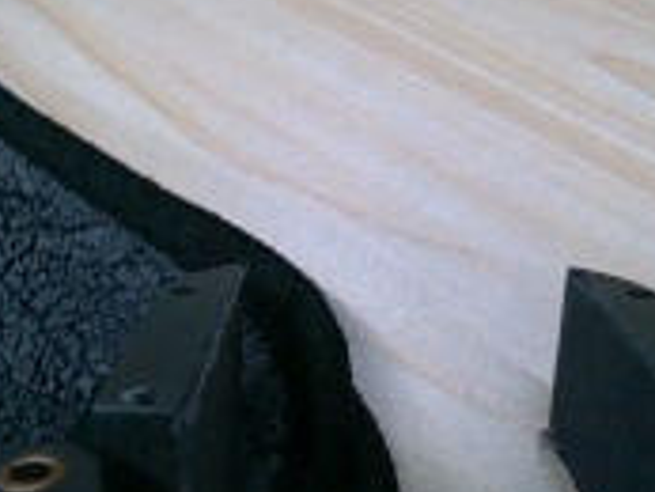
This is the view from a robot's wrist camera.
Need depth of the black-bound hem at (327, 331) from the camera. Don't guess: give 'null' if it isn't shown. about 0.114 meters
